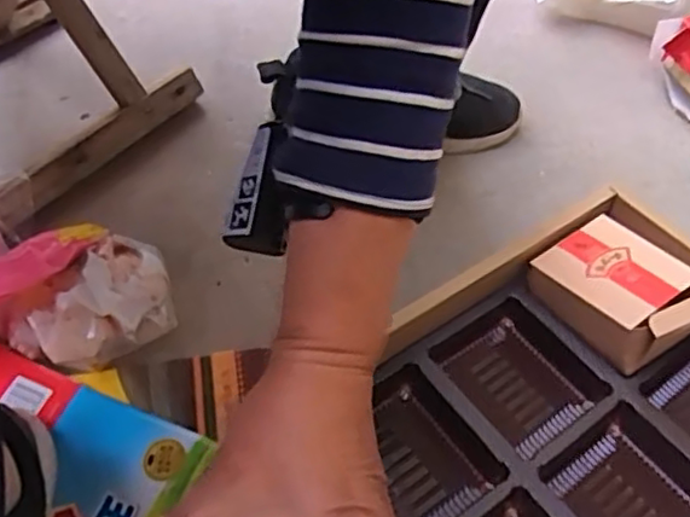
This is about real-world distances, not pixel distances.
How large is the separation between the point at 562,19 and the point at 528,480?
597 mm

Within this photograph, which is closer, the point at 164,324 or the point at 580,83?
the point at 164,324

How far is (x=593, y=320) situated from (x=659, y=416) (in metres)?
0.08

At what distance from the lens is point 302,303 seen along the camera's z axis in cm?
34.6

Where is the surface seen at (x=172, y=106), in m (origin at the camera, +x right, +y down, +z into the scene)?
(-0.179, -0.157, 0.739)

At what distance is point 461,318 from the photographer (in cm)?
59.6

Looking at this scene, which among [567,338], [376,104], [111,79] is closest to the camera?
[376,104]

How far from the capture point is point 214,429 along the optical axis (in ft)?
1.88

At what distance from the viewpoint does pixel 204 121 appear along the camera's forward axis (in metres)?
0.77

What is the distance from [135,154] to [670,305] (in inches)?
20.82

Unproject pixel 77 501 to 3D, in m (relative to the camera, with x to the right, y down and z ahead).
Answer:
(-0.188, 0.169, 0.530)

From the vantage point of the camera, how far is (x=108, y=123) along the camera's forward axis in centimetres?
70.5

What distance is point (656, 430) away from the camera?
53.9 cm

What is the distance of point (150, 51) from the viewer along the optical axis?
2.708 ft

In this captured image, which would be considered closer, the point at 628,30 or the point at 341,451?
the point at 341,451

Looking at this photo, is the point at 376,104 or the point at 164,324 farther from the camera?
the point at 164,324

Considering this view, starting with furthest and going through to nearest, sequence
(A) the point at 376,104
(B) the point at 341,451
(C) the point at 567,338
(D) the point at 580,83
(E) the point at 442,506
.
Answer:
(D) the point at 580,83, (C) the point at 567,338, (E) the point at 442,506, (A) the point at 376,104, (B) the point at 341,451

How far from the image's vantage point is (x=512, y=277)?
60.3cm

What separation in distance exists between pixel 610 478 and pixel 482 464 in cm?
9.7

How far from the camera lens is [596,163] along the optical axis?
74.0 cm

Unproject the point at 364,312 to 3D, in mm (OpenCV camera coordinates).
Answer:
(9, 25, 345)

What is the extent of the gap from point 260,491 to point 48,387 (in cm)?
31.9

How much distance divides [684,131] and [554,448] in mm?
433
